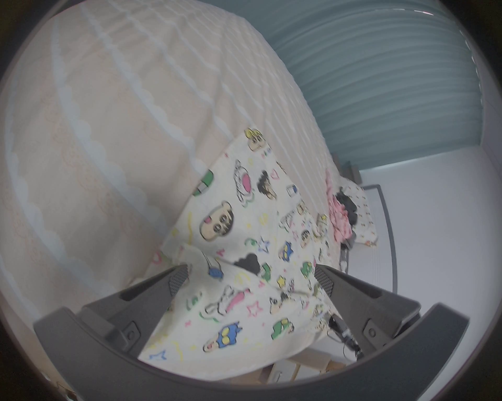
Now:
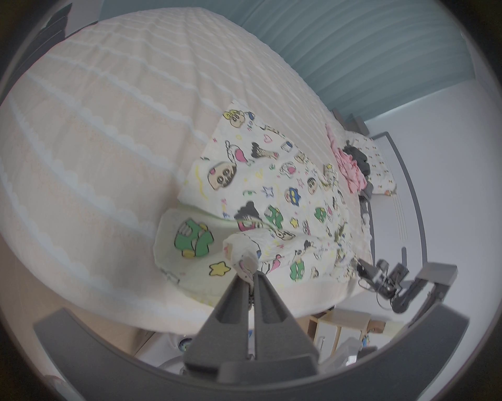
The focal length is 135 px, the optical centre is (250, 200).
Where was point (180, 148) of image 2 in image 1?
[168, 183]
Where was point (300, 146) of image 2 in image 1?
[302, 193]
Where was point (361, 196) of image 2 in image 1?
[343, 244]
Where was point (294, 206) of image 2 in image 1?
[285, 263]
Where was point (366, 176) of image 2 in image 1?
[352, 226]
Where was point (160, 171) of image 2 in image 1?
[134, 212]
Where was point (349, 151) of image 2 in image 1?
[342, 200]
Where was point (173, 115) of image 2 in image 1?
[171, 130]
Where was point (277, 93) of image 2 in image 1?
[291, 129]
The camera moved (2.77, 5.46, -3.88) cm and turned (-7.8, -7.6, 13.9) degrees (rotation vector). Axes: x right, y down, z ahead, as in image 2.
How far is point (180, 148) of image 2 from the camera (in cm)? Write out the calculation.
In image 1: (168, 183)
Lens distortion: too large to triangulate
Depth ≈ 16.5 cm
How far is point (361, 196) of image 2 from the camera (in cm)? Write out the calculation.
In image 1: (343, 244)
Lens distortion: too large to triangulate
Depth ≈ 74.3 cm
